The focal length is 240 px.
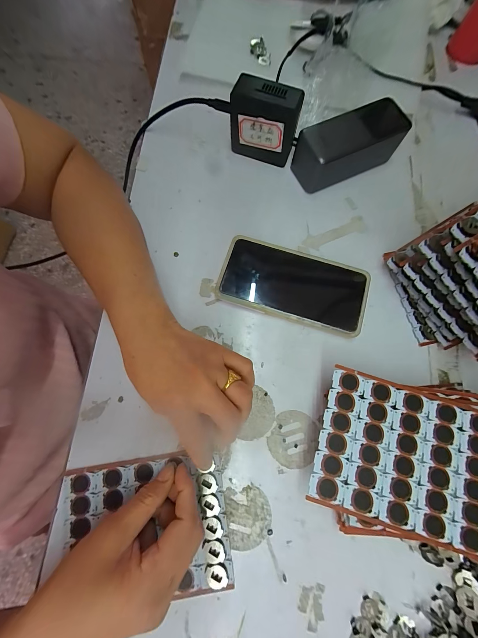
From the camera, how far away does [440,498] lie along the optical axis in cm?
20.3

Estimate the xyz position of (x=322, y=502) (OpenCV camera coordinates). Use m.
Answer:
(0.069, 0.153, 0.200)

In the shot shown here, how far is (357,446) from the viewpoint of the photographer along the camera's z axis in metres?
0.21

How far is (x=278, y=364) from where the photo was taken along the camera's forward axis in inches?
10.47

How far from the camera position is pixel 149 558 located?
166 millimetres

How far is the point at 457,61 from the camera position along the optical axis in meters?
0.39

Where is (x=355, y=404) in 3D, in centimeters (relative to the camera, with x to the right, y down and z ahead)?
(10.6, 7.8, 21.9)

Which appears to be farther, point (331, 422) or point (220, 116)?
point (220, 116)

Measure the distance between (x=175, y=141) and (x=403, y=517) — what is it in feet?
1.60

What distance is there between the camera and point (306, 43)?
0.35m

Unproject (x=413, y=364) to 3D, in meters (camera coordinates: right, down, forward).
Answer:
(0.195, 0.051, 0.268)

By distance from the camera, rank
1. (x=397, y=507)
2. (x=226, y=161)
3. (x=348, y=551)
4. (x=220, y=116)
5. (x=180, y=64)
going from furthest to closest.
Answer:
(x=180, y=64) > (x=226, y=161) > (x=220, y=116) > (x=348, y=551) > (x=397, y=507)

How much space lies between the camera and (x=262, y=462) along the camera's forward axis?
0.24 meters

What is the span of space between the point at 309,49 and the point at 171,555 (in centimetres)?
61.3

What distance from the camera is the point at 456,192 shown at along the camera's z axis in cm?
32.8

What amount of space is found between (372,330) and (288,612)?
0.28 meters

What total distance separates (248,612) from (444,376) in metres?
0.30

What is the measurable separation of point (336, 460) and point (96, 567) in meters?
0.19

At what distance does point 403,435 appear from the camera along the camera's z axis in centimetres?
21.5

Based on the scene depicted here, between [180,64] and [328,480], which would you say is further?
[180,64]

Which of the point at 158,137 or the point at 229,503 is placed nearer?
the point at 229,503

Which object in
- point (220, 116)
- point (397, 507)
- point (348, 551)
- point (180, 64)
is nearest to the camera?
point (397, 507)

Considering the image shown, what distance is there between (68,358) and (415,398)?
37.1cm
